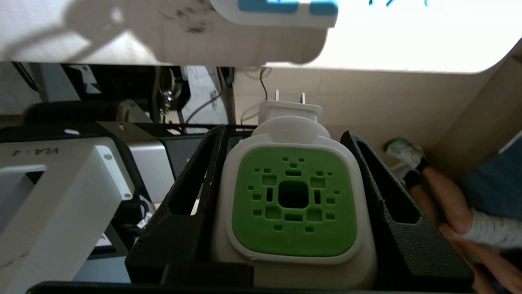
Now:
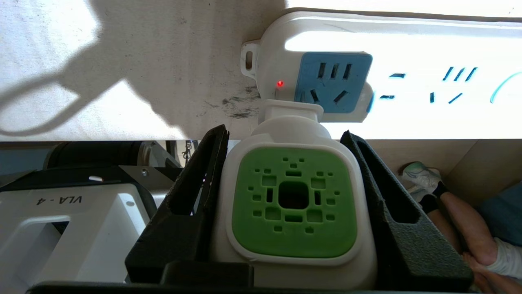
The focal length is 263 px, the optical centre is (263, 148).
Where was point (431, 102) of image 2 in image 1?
[367, 1]
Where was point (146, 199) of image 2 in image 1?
[123, 152]
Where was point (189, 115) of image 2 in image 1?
[146, 29]
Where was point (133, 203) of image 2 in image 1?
[111, 156]
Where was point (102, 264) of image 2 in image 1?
[80, 209]
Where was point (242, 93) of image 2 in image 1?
[195, 4]
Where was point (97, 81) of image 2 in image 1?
out of view
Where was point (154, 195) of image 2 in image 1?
[131, 147]
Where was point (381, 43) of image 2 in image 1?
out of view
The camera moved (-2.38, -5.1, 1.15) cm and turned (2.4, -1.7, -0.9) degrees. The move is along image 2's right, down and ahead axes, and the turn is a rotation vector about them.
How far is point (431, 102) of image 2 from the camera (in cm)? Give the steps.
In image 1: (367, 1)
Lens distortion: small
Without the rotation = (367, 1) rotated by (-2.4, 1.7, 0.9) degrees = (376, 15)
Parallax in y = 15 - 102 = -87 px
Pixels from centre = 15 - 148 = -133 px
Depth = (focal length × move down - pixels from centre × move ahead) / parallax = (263 × (-5.1) - (-133) × 1.15) / (-87) = (-1341.3 - (-152.95)) / (-87) = -1188.35 / (-87) = 13.7 cm
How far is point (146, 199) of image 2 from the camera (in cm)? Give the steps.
In image 1: (123, 152)
Lens distortion: small
Without the rotation = (123, 152) rotated by (-2.4, 1.7, 0.9) degrees = (133, 161)
Parallax in y = 161 - 199 = -38 px
Pixels from centre = 161 - 148 = 13 px
Depth = (focal length × move down - pixels from centre × move ahead) / parallax = (263 × (-5.1) - 13 × 1.15) / (-38) = (-1341.3 - 14.95) / (-38) = -1356.25 / (-38) = 35.7 cm
